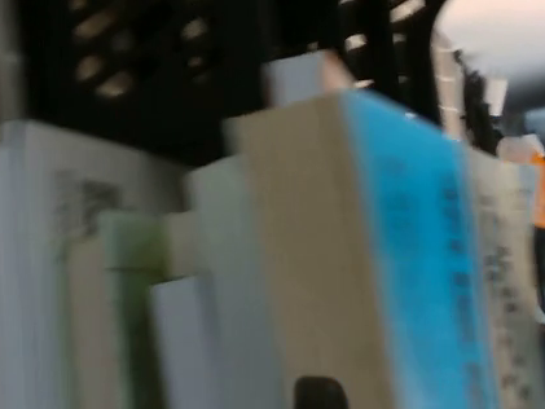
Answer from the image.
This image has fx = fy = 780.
how far away is the surface at <16, 18> from the camera in this shot
[cm] -> The surface at <16, 18> sits about 30.6 cm away.
In this picture, how far from the camera is the surface at <136, 110>? [cm] -> Looks like 27.1 cm.
What's the distance from my viewpoint to the surface at <60, 91>? [cm] -> Its depth is about 28.8 cm.
